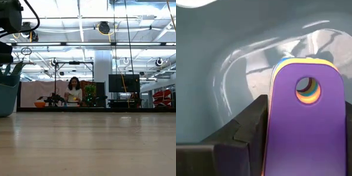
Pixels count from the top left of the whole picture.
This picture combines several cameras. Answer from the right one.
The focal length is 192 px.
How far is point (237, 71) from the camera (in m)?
0.180
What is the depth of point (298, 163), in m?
0.078
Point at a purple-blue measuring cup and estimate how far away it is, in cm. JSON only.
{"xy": [307, 132], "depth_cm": 8.0}
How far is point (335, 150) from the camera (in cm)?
7.9
